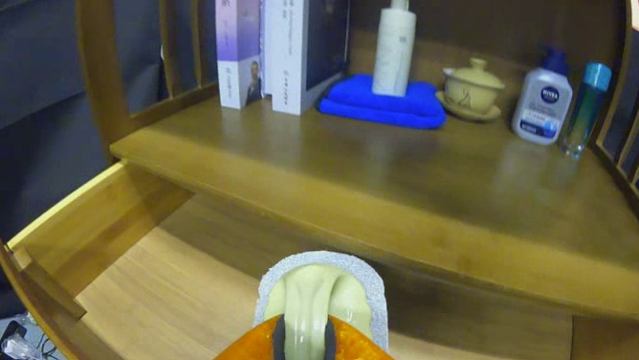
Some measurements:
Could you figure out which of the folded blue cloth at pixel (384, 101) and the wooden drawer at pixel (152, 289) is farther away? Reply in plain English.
It's the folded blue cloth.

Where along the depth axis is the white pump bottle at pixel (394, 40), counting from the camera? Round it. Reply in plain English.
Close to 33cm.

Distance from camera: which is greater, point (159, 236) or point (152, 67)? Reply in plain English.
Point (152, 67), it's more distant.

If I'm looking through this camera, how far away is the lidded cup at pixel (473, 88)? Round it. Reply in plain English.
It's about 33cm away.

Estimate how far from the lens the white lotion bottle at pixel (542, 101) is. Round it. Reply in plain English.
Roughly 29cm.

